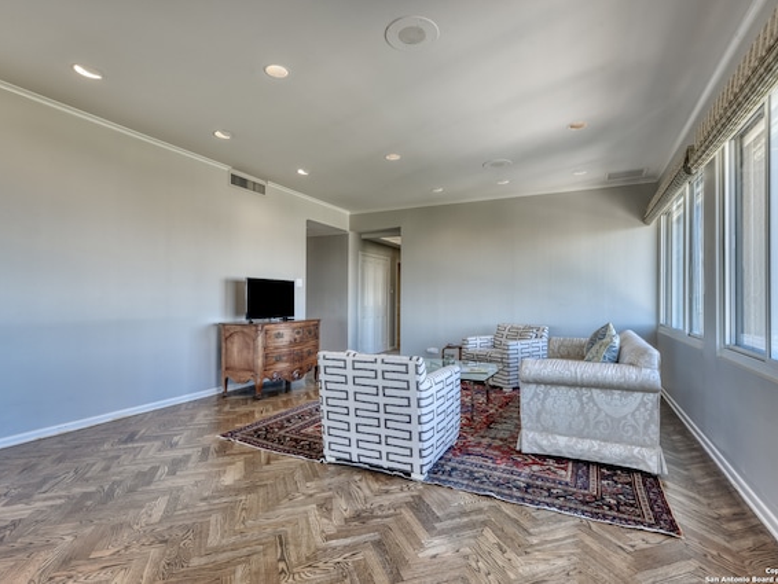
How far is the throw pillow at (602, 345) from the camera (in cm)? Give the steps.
Endpoints: (608, 322), (608, 362)
Actual size ≈ 32.5 cm
Size in pixels = 362 − 322 = 40 px
Focal length ≈ 390 px
Distance from the camera = focal length × actual size / size in pixels = 390 × 32.5 / 40 = 316.9 cm
